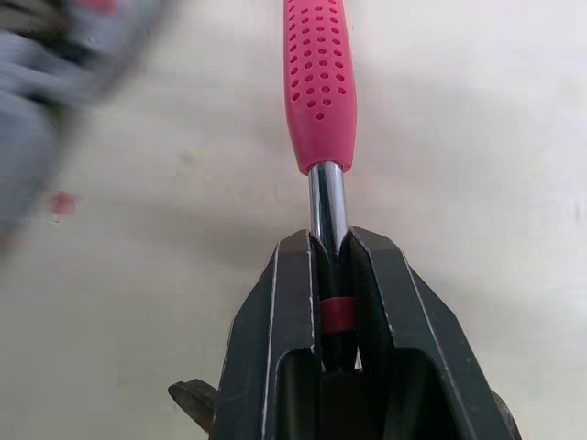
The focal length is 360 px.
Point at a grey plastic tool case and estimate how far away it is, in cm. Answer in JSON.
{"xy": [43, 82], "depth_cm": 13.7}
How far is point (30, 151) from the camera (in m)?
0.123
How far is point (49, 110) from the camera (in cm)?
13.9
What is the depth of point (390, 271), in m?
0.068
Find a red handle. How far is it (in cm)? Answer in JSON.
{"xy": [321, 93], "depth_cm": 10.5}
